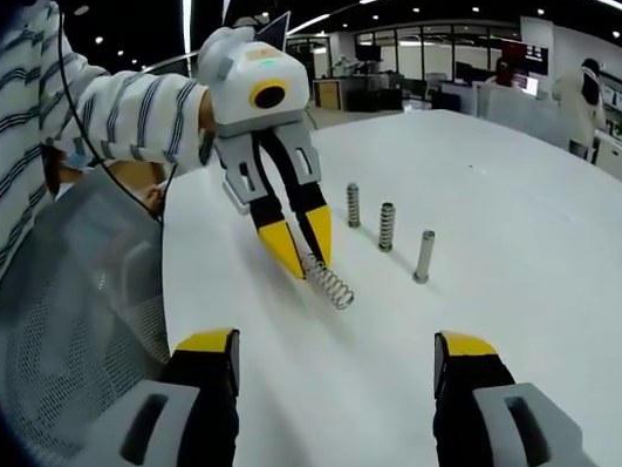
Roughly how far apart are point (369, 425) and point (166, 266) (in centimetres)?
31.3

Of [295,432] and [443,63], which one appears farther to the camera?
[443,63]

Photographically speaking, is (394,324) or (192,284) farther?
(192,284)

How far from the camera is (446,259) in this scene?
25.1 centimetres

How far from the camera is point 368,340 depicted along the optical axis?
195 millimetres

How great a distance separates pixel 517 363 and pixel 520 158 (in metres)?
0.584

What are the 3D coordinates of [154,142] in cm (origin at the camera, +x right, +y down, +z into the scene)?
(-18.8, -10.4, 23.7)

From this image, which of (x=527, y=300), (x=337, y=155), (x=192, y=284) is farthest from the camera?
(x=337, y=155)

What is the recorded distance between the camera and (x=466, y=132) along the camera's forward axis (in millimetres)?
654

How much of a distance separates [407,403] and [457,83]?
518.2cm

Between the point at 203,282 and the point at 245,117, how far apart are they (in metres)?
0.200

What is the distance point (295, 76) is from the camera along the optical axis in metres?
0.150

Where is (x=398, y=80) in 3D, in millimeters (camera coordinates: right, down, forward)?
(1853, -3339, 4428)

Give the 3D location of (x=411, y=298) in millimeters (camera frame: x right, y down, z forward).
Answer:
(96, 64, 220)

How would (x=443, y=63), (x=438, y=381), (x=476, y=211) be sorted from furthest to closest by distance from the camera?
(x=443, y=63)
(x=476, y=211)
(x=438, y=381)

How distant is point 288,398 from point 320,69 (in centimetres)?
676.7

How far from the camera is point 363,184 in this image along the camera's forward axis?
1.369 feet

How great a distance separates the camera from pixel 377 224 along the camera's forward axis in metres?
0.322

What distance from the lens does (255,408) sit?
0.514ft

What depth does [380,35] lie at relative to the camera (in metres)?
4.583

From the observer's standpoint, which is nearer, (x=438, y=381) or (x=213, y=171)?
(x=438, y=381)

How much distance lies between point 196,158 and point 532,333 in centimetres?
40.0

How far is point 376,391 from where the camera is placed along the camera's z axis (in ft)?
0.514
